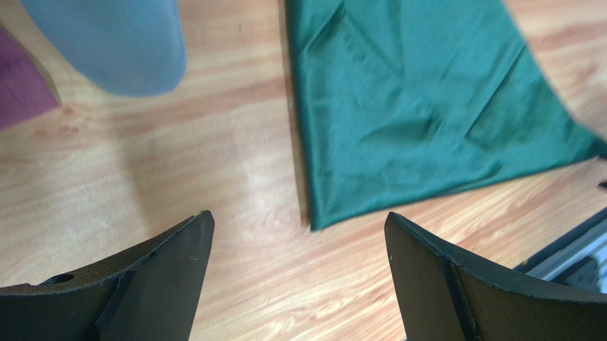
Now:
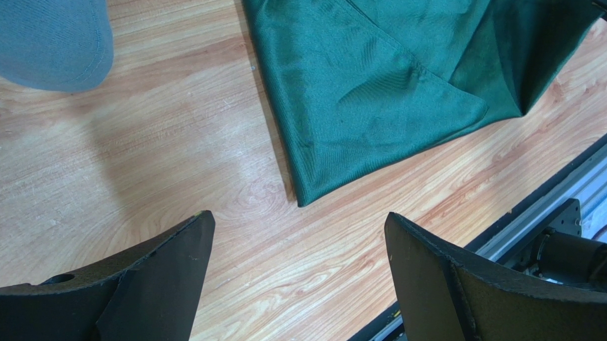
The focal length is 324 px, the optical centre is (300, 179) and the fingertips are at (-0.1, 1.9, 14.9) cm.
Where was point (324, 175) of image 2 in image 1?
[338, 205]
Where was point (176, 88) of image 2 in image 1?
[224, 118]
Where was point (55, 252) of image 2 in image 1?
[102, 251]
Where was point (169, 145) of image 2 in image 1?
[211, 166]
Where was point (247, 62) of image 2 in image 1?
[284, 101]
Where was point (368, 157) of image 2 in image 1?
[382, 194]
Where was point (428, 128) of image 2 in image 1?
[442, 176]
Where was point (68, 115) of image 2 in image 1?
[131, 133]
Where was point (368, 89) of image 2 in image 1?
[389, 133]
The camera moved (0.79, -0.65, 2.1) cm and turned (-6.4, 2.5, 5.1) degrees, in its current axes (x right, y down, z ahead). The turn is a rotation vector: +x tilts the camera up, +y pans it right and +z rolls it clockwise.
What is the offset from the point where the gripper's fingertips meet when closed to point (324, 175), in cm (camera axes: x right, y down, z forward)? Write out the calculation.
In image 1: (338, 205)
Lens distortion: small
Corrected for the turn = (338, 205) rotated by (6.4, -2.5, -5.1) degrees = (324, 166)
Parallax in y = 166 − 175 = -9 px, too small to triangulate
Estimated depth ≈ 25.7 cm
Right of the camera = (x − centre x) × depth ÷ focal length = (324 − 300) × 25.7 ÷ 324 = 1.9 cm
Down from the camera = (y − centre y) × depth ÷ focal length = (175 − 179) × 25.7 ÷ 324 = -0.3 cm
From the fingertips = (right, down, depth) − fingertips = (1.9, -0.3, 25.7) − (-0.1, 1.9, 14.9) = (2.0, -2.2, 10.8) cm
Is that point where the fingertips would close? no
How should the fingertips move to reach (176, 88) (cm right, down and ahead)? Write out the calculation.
In image 1: (224, 118)
Lens distortion: small
Corrected for the turn = (224, 118) rotated by (6.4, -2.5, -5.1) degrees = (200, 87)
Parallax in x = 200 − 176 = 24 px
Pixels from centre = 200 − 300 = -100 px
Depth = (focal length × move right − pixels from centre × move ahead) ÷ parallax = (324 × 0.79 − (-100) × 2.1) ÷ 24 = (255.96 − (-210)) ÷ 24 = 465.96 ÷ 24 = 19.4 cm
Right of the camera = (x − centre x) × depth ÷ focal length = (176 − 300) × 19.4 ÷ 324 = -7.4 cm
Down from the camera = (y − centre y) × depth ÷ focal length = (88 − 179) × 19.4 ÷ 324 = -5.4 cm
From the fingertips = (right, down, depth) − fingertips = (-7.4, -5.4, 19.4) − (-0.1, 1.9, 14.9) = (-7.3, -7.3, 4.5) cm
Is that point where the fingertips would close? no
